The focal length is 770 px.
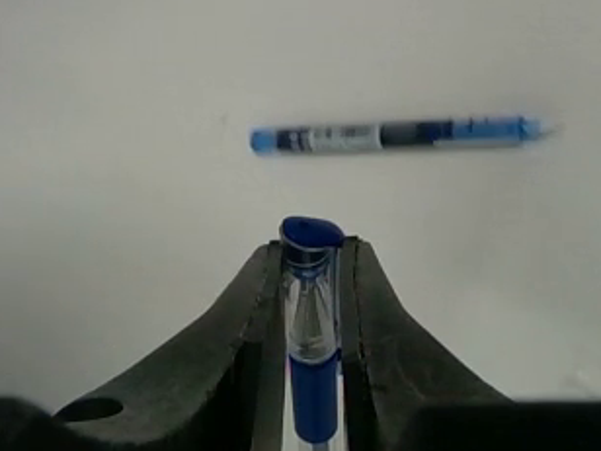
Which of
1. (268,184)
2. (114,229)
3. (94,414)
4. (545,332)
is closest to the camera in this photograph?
(94,414)

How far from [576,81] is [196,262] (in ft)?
0.55

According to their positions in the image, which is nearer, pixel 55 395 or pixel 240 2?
pixel 240 2

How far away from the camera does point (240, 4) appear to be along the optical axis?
0.33m

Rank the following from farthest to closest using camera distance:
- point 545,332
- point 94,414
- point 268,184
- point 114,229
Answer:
point 114,229 > point 268,184 > point 545,332 > point 94,414

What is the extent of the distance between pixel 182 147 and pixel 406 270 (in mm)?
117

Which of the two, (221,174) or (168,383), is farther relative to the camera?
(221,174)

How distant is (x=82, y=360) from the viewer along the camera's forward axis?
349 millimetres

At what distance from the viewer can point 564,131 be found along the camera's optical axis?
25.4 centimetres

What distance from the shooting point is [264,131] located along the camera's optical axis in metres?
0.31

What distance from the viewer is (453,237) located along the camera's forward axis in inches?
10.63

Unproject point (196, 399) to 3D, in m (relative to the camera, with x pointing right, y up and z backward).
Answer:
(-0.011, -0.018, -0.081)

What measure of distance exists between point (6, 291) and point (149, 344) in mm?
92

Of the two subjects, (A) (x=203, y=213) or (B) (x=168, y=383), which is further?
(A) (x=203, y=213)

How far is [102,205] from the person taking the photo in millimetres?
355

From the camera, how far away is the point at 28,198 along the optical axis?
0.38 meters

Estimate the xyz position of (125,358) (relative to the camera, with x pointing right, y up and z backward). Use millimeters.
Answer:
(-74, -56, -337)

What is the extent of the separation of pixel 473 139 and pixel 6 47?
26.1 cm

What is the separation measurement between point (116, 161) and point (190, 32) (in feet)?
0.22

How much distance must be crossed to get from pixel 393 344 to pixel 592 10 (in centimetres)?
20.0

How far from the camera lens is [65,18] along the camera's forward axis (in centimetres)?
38.3

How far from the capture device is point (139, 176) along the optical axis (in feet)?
1.14

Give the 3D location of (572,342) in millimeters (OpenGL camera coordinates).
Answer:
(87, -37, -246)
